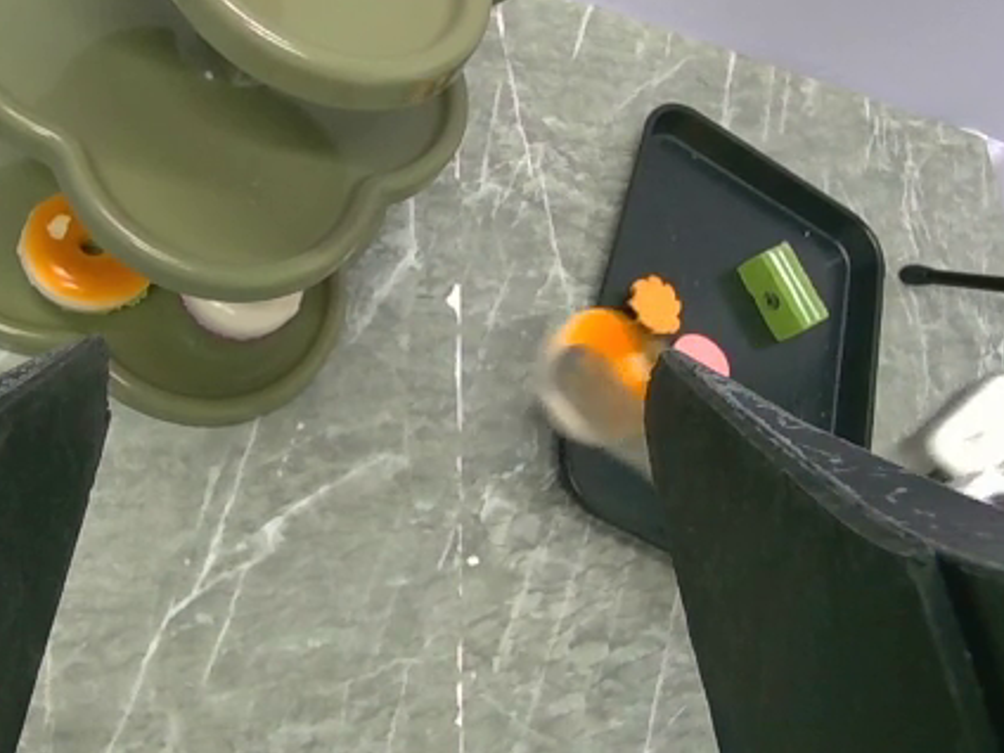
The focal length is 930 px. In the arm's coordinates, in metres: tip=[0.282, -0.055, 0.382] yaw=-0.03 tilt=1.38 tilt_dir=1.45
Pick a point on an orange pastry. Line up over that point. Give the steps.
Orange pastry: pixel (69, 271)
Spot straight below the gripper: (86, 605)
Error right in the image ≈ -0.038 m
Error up in the image ≈ 0.155 m
Image right, in the arm's axes = (cos(yaw), sin(yaw)) = (cos(-0.03), sin(-0.03)) = (1.000, -0.030)
Image up, in the arm's axes = (-sin(yaw), cos(yaw)) = (0.030, 1.000)
Move = error right · image right + error up · image up = -0.038 · (1.000, -0.030) + 0.155 · (0.030, 1.000) = (-0.033, 0.156) m
Goal = tip + move = (0.282, -0.055) + (-0.033, 0.156) = (0.249, 0.101) m
Length of the move = √((-0.033)² + 0.156²) = 0.159 m
Lined up already (within 0.02 m)? 0.159 ≥ 0.02, so no
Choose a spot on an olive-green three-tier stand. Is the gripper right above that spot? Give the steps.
Olive-green three-tier stand: pixel (91, 10)
Spot straight below the gripper: (86, 605)
Error right in the image ≈ -0.055 m
Error up in the image ≈ 0.233 m
Image right, in the arm's axes = (cos(yaw), sin(yaw)) = (cos(-0.03), sin(-0.03)) = (1.000, -0.030)
Image up, in the arm's axes = (-sin(yaw), cos(yaw)) = (0.030, 1.000)
Move = error right · image right + error up · image up = -0.055 · (1.000, -0.030) + 0.233 · (0.030, 1.000) = (-0.048, 0.235) m
Goal = tip + move = (0.282, -0.055) + (-0.048, 0.235) = (0.234, 0.180) m
Length of the move = √((-0.048)² + 0.235²) = 0.240 m
Lined up (within 0.02 m)? 0.240 ≥ 0.02, so no
